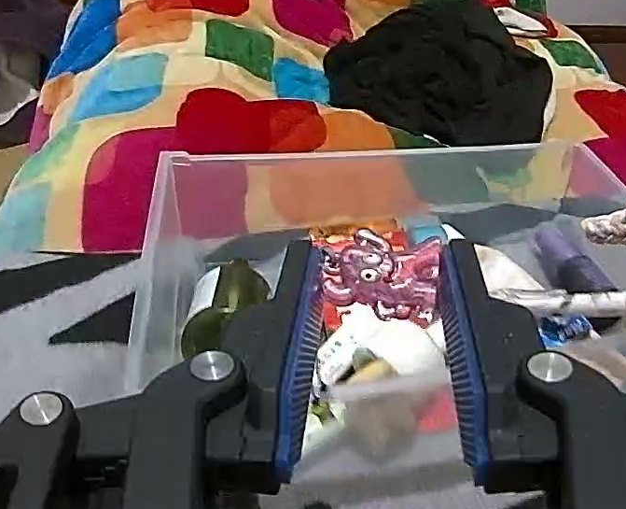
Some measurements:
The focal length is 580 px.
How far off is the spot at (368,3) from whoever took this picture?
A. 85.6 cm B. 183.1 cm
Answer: A
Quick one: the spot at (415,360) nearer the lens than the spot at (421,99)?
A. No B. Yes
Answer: B
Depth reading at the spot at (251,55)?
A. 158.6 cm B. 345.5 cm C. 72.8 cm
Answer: C
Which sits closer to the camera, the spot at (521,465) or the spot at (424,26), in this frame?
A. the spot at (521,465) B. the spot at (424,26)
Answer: A
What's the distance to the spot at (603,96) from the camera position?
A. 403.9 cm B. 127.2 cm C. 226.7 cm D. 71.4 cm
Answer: D
